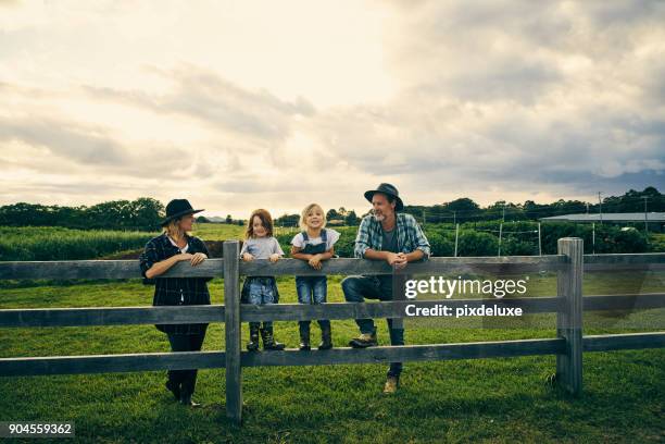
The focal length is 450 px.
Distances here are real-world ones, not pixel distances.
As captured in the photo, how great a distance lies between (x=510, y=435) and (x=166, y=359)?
3.18 meters

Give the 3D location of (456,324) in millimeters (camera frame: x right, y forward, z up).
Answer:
(2315, 8305, -1910)

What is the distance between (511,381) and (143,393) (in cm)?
417

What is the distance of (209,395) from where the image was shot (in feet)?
15.8

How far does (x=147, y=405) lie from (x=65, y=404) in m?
0.93

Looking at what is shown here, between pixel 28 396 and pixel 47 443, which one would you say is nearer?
pixel 47 443

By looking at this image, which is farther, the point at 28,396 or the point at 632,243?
the point at 632,243

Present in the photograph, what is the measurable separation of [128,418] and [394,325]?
2.84m

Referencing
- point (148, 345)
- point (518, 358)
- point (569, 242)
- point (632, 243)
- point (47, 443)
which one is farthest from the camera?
point (632, 243)

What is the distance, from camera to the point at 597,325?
8.13 meters

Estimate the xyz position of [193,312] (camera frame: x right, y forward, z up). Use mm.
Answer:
(-1304, 4203, -854)

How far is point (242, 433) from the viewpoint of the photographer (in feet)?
13.0

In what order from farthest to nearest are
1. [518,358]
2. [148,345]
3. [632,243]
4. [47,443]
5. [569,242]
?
[632,243]
[148,345]
[518,358]
[569,242]
[47,443]

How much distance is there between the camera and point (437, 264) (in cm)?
460

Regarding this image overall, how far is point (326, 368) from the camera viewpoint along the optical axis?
18.9 feet

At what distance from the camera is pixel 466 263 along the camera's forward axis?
4637 mm

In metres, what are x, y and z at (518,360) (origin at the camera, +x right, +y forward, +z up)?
(2.50, 5.98, -1.86)

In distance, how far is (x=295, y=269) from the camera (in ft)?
14.1

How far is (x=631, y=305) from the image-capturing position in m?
4.89

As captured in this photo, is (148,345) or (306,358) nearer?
(306,358)

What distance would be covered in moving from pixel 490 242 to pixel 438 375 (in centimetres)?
1848

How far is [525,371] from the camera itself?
5559 mm

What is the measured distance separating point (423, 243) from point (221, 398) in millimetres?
2709
